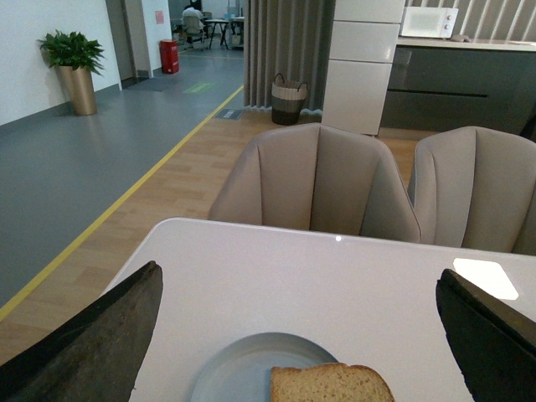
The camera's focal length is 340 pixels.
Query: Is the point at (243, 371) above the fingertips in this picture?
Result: no
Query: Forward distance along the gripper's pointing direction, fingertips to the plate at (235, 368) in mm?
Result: 196
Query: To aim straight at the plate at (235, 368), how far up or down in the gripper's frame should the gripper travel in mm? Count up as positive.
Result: -338
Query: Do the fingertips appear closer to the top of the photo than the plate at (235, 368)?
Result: yes
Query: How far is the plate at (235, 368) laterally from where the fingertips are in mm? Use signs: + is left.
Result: 51
